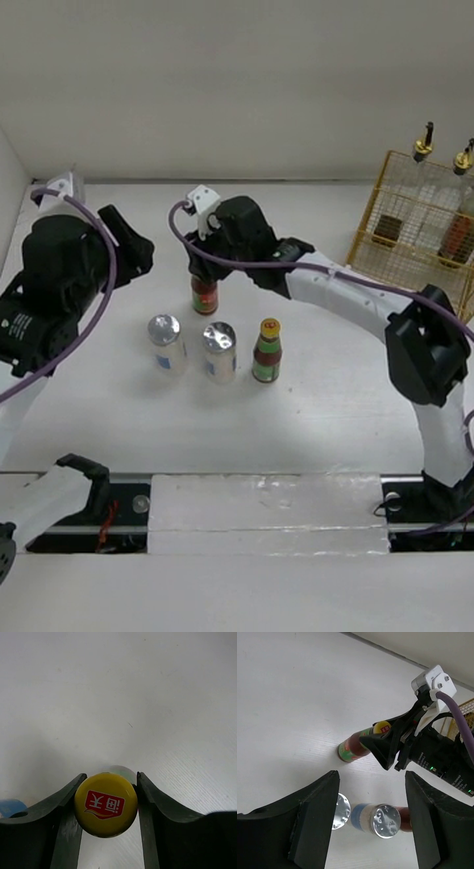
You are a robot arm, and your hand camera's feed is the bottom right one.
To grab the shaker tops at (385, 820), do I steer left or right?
Right

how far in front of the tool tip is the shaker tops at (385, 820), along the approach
Roughly 4.0 centimetres

